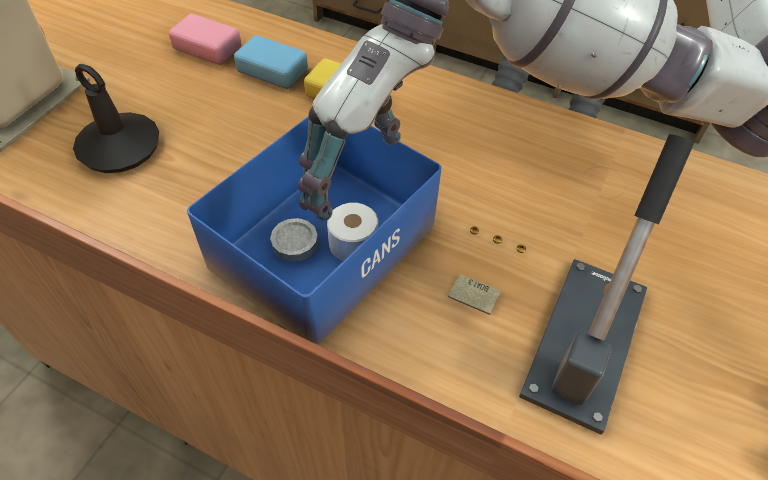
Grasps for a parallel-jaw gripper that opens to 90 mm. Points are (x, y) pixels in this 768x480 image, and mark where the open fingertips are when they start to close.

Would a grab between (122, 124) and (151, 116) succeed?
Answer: No

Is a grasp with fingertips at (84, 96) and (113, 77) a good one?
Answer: Yes

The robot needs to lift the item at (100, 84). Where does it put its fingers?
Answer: [[79, 90], [112, 80]]

